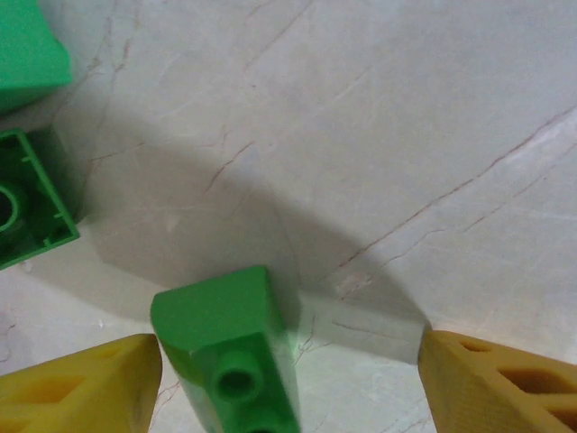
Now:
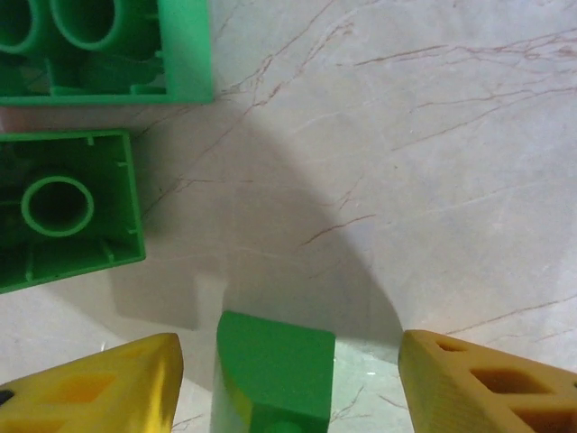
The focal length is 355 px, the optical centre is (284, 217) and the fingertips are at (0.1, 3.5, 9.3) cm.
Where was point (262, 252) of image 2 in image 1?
[178, 206]
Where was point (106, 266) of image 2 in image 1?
[45, 249]
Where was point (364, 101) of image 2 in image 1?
[200, 29]
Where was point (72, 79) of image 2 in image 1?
out of view
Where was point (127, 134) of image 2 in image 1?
[21, 132]
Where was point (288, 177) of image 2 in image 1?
[169, 129]
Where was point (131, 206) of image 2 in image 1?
[47, 192]
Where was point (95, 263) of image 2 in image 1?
[32, 249]
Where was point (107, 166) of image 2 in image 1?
[20, 167]
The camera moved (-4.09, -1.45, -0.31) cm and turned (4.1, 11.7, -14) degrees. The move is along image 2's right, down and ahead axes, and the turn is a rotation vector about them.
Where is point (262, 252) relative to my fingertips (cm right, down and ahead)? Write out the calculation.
Match in image 1: (178, 206)
Lens distortion: small
Corrected for the turn = (178, 206) rotated by (-4.1, -11.7, 14) degrees = (97, 195)
Disparity in x = 97 - 262 = -165 px
Pixels from centre = 97 - 284 = -187 px
Depth = (focal length · move right - pixels from centre · move ahead) / disparity = (355 · (-4.09) - (-187) · (-0.31)) / (-165) = (-1451.95 - 57.97) / (-165) = -1509.92 / (-165) = 9.2 cm
Right of the camera = (x - centre x) · depth / focal length = (262 - 284) · 9.2 / 355 = -0.6 cm
Down from the camera = (y - centre y) · depth / focal length = (252 - 217) · 9.2 / 355 = 0.9 cm
Offset = (right, down, depth) - fingertips = (-0.6, 0.9, 9.2) - (0.1, 3.5, 9.3) = (-0.7, -2.6, -0.1) cm
Between the fingers? no
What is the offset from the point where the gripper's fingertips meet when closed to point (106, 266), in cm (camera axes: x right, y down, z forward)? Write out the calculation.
Match in image 1: (45, 249)
Lens distortion: small
Corrected for the turn = (45, 249) rotated by (-4.1, -11.7, 14) degrees = (-84, 203)
Disparity in x = -84 - 106 = -190 px
Pixels from centre = -84 - 284 = -368 px
Depth = (focal length · move right - pixels from centre · move ahead) / disparity = (355 · (-4.09) - (-368) · (-0.31)) / (-190) = (-1451.95 - 114.08) / (-190) = -1566.03 / (-190) = 8.2 cm
Right of the camera = (x - centre x) · depth / focal length = (106 - 284) · 8.2 / 355 = -4.1 cm
Down from the camera = (y - centre y) · depth / focal length = (266 - 217) · 8.2 / 355 = 1.1 cm
Offset = (right, down, depth) - fingertips = (-4.1, 1.1, 8.2) - (0.1, 3.5, 9.3) = (-4.2, -2.4, -1.1) cm
Between the fingers? no
